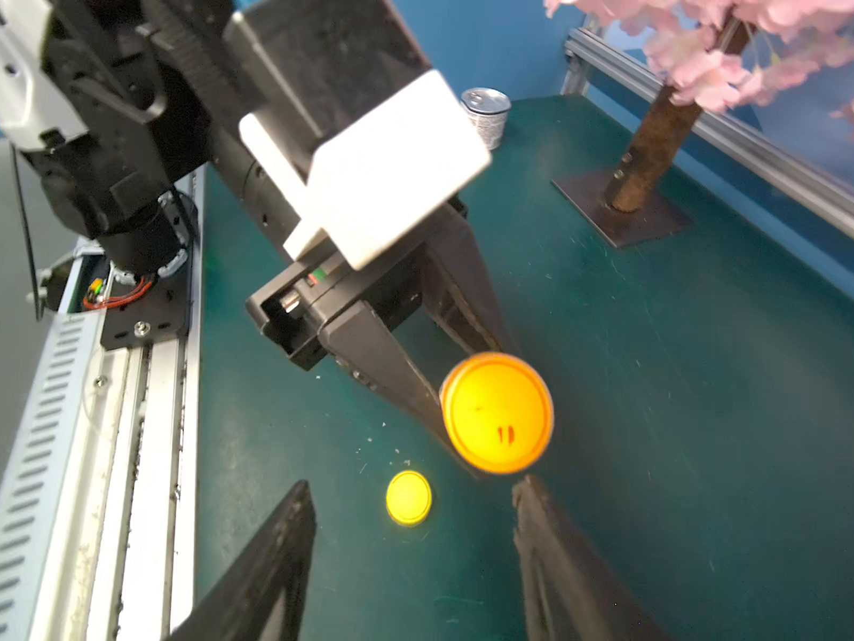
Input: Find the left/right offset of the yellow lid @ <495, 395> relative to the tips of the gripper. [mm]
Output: For the yellow lid @ <495, 395>: 27 millimetres to the right.
